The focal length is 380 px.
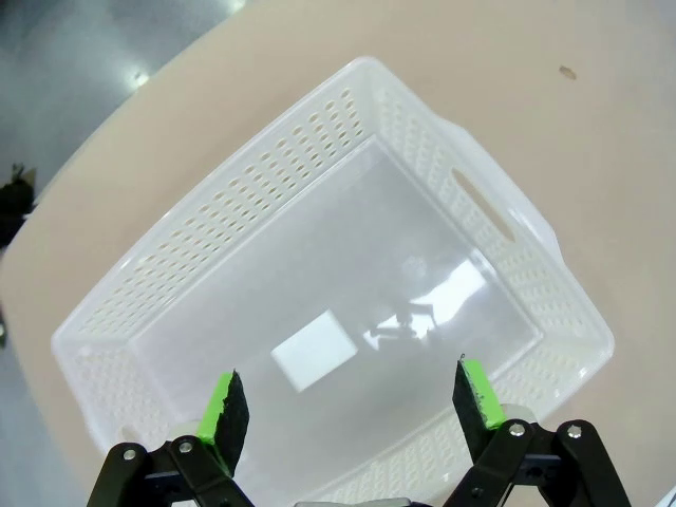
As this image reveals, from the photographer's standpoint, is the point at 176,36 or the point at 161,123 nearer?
the point at 161,123

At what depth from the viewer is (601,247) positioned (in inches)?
9.00

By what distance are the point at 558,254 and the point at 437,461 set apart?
13.5 cm

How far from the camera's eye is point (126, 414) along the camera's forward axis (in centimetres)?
23.2

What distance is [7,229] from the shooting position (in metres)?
1.144

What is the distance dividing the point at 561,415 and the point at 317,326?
0.186 metres

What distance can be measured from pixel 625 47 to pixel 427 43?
0.195 meters

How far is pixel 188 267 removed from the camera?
0.259 meters

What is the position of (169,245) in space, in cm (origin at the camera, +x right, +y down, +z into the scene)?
(-10.5, -0.8, 22.5)

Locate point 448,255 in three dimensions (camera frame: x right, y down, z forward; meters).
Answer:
(0.074, -0.003, 0.250)

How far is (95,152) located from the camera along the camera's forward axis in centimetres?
30.9

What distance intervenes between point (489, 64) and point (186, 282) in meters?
0.289

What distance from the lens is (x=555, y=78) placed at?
0.809ft

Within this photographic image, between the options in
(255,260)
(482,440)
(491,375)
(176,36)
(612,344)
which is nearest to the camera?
(482,440)

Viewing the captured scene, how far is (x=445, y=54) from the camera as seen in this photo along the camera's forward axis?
263 millimetres

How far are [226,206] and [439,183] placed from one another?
0.133 metres

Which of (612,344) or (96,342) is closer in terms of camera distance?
(612,344)

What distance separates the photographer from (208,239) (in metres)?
0.247

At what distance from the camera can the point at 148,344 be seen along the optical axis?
28.2 centimetres

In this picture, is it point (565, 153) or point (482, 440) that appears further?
point (565, 153)

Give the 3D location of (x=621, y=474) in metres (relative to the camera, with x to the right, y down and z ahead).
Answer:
(0.221, 0.168, 0.203)

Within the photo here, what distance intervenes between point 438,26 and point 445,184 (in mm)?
151

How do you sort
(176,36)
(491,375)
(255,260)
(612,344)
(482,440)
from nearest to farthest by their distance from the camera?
(482,440)
(612,344)
(491,375)
(255,260)
(176,36)
